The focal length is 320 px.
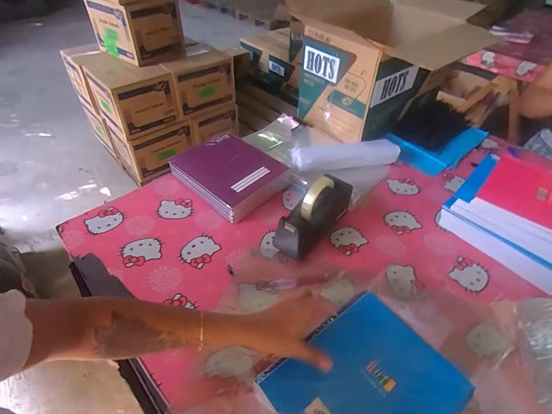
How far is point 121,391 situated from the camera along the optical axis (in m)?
1.298

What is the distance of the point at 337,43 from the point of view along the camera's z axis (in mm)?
911

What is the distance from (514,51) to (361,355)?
218.0cm

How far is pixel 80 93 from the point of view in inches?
85.90

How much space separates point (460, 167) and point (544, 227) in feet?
1.306

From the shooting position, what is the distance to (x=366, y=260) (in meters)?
0.702

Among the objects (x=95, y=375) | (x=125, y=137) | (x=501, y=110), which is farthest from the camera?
(x=501, y=110)

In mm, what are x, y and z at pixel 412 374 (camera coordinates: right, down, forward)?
(202, 249, 476)

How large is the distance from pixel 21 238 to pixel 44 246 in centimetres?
17.9

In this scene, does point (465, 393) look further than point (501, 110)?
No

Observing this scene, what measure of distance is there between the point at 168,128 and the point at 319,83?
1.283 m

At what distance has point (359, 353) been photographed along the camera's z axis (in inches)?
19.38

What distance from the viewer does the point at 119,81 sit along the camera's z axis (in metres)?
1.877

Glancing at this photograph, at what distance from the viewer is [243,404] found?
537 mm

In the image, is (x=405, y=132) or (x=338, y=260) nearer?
(x=338, y=260)

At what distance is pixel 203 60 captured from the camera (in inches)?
79.32

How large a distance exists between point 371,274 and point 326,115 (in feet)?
1.873

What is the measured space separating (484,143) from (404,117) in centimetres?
27.7

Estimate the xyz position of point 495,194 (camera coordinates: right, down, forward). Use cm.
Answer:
(46.4, -2.8, 67.9)

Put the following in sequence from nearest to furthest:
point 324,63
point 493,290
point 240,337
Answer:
point 240,337 < point 493,290 < point 324,63

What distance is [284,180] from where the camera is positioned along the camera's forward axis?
84.6 cm

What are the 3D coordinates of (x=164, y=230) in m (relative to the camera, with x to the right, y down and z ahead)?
(-0.263, 0.055, 0.745)

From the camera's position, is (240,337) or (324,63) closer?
(240,337)
